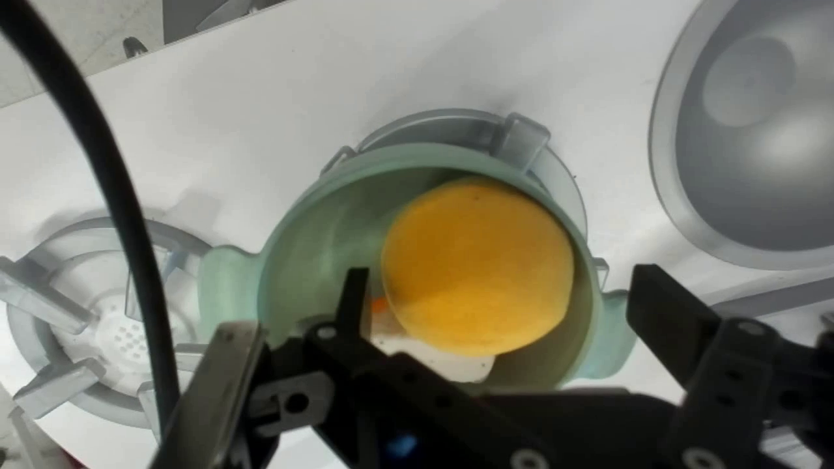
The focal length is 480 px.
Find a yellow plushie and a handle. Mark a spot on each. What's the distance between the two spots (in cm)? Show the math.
Yellow plushie: pixel (476, 251), depth ≈ 15.0 cm
Handle: pixel (615, 337), depth ≈ 17.4 cm
Offset in the image plane ≈ 6.2 cm
Depth offset = 17.4 - 15.0 = 2.4 cm
Total distance = √(offset in the image plane² + depth offset²) = √(6.2² + 2.4²) = 6.6 cm
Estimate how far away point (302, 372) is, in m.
0.111
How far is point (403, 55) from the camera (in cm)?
20.0
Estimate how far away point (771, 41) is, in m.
0.212
